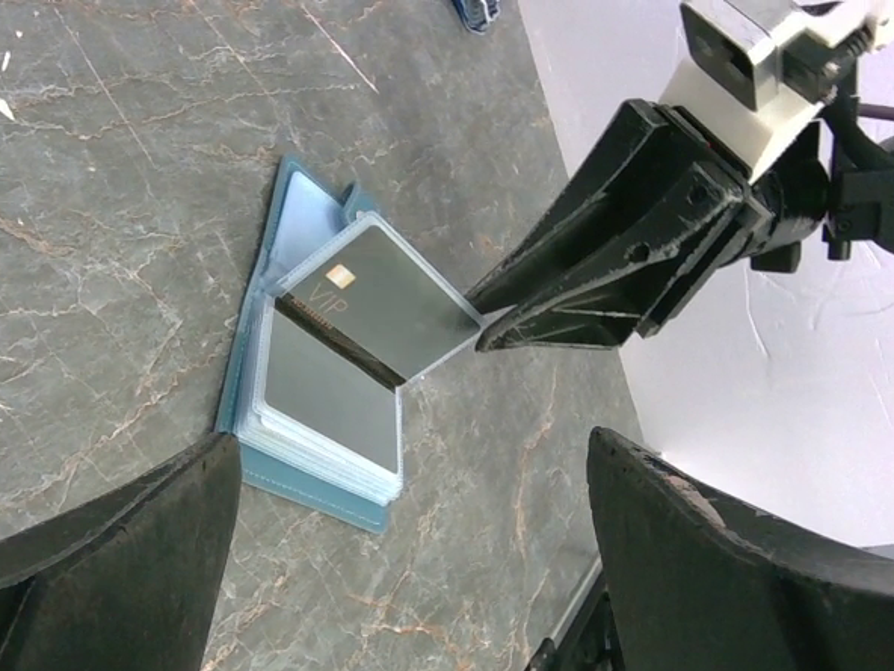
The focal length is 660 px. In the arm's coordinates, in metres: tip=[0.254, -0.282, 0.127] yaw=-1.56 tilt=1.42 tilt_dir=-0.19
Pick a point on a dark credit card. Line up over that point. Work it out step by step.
Dark credit card: pixel (373, 303)
Where the gripper would land: (123, 515)
Gap right in the image ≈ 0.076 m
Gap up in the image ≈ 0.101 m
Image right, in the arm's axes = (cos(yaw), sin(yaw)) = (cos(-1.56), sin(-1.56)) = (0.011, -1.000)
Image up, in the arm's axes = (-sin(yaw), cos(yaw)) = (1.000, 0.011)
Move = gap right × image right + gap up × image up = 0.076 × (0.011, -1.000) + 0.101 × (1.000, 0.011) = (0.102, -0.075) m
Goal = tip + move = (0.254, -0.282) + (0.102, -0.075) = (0.356, -0.357) m
Distance to move = √(0.102² + (-0.075)²) = 0.127 m
Lined up to begin with (within 0.02 m)? 0.127 ≥ 0.02, so no
